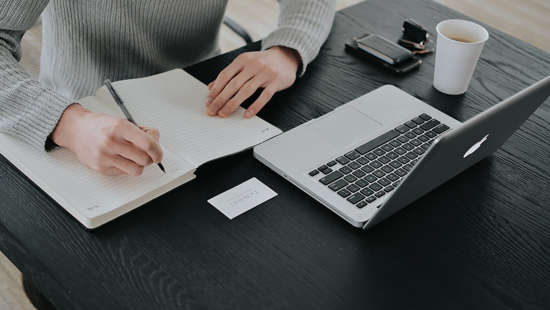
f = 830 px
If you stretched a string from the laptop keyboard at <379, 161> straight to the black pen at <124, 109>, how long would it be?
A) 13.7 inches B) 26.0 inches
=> A) 13.7 inches
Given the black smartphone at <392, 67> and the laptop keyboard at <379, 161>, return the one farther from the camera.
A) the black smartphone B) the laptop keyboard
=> A) the black smartphone
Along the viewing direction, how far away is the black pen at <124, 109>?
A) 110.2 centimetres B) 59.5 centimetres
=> A) 110.2 centimetres
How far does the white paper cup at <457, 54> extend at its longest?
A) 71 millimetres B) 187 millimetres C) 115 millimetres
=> C) 115 millimetres
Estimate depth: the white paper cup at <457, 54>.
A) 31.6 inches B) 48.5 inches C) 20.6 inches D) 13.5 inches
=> B) 48.5 inches
